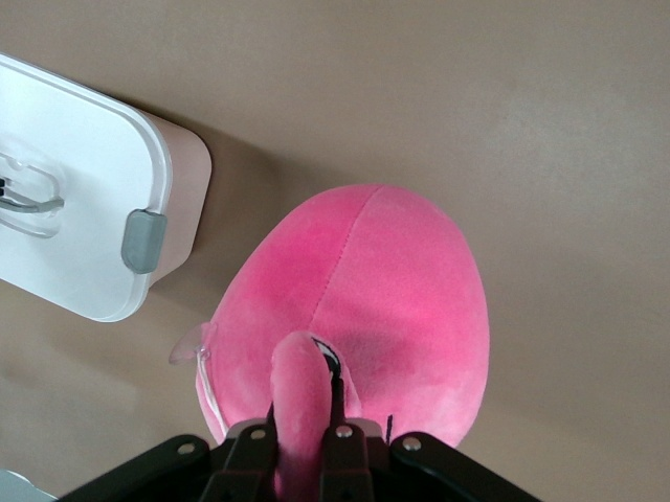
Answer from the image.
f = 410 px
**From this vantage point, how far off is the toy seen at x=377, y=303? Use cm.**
It's about 18.7 cm away.

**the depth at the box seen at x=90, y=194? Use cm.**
Around 40.3 cm.

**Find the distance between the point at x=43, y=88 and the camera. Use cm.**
Maybe 38.8 cm.

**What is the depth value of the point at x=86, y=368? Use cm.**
67.7 cm or so.

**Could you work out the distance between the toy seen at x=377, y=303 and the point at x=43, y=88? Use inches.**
I get 16.0 in.

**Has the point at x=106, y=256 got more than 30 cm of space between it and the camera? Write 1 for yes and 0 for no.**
1

